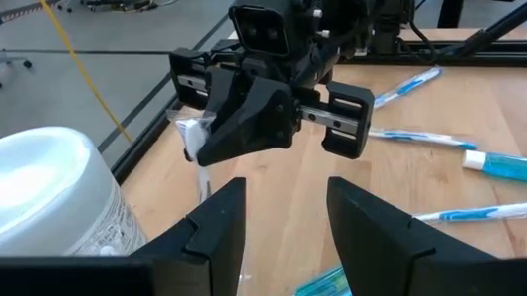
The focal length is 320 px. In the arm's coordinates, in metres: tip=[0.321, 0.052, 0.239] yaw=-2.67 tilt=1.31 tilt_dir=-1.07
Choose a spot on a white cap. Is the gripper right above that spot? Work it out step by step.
White cap: pixel (474, 156)
Going straight down, the gripper lands: below the image
Error right in the image ~ 0.243 m
Error up in the image ~ 0.235 m
Image right, in the arm's axes = (cos(yaw), sin(yaw)) = (cos(-2.67), sin(-2.67)) = (-0.891, -0.454)
Image up, in the arm's axes = (-sin(yaw), cos(yaw)) = (0.454, -0.891)
Move = error right * image right + error up * image up = 0.243 * (-0.891, -0.454) + 0.235 * (0.454, -0.891) = (-0.110, -0.320) m
Goal = tip + move = (0.321, 0.052) + (-0.110, -0.320) = (0.211, -0.268) m
Distance to move = sqrt((-0.110)**2 + (-0.320)**2) = 0.338 m
Lined up (within 0.02 m)? 0.338 >= 0.02, so no
